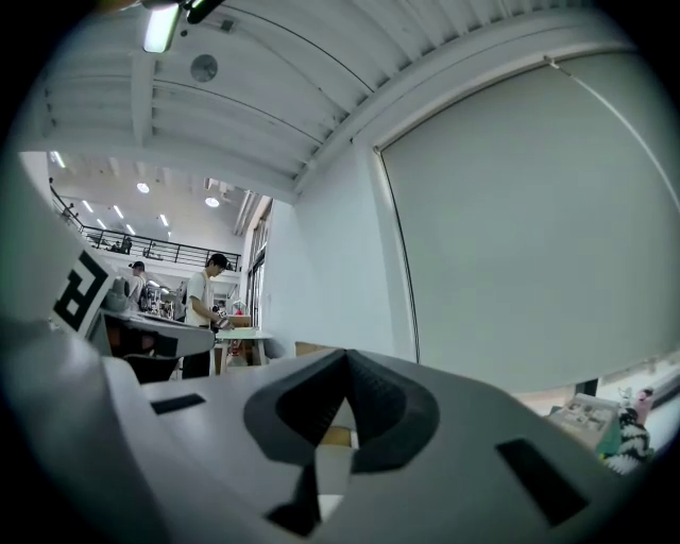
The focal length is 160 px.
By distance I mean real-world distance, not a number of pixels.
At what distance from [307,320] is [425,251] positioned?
3.489 feet

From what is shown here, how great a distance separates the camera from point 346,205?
1162 mm

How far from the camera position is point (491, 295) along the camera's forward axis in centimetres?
59.1

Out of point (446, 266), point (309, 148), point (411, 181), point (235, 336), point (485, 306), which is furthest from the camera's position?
point (309, 148)

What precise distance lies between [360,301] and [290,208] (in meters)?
1.75

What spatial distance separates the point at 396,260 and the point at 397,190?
549 mm

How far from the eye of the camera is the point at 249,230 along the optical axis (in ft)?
18.43

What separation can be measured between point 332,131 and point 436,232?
141.1cm

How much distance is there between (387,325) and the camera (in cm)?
73.7

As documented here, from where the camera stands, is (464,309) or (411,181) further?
(411,181)

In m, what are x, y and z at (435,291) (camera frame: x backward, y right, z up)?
(-0.803, 0.491, -0.107)

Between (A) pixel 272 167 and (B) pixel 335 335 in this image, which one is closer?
(B) pixel 335 335

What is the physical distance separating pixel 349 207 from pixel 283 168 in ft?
3.94

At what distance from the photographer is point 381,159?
46.61 inches

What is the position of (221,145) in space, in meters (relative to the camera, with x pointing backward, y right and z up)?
(-1.174, -1.289, 1.334)

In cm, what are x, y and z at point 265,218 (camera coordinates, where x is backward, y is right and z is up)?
(-502.5, -271.4, 183.8)

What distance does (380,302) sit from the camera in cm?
78.7

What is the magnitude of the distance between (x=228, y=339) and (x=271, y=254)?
1517mm

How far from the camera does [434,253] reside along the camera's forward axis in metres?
0.83

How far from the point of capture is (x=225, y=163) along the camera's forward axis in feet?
4.17

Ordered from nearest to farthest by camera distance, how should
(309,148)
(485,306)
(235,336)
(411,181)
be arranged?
1. (485,306)
2. (411,181)
3. (235,336)
4. (309,148)

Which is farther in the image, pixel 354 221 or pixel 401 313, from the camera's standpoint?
pixel 354 221

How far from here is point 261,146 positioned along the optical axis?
1.32m
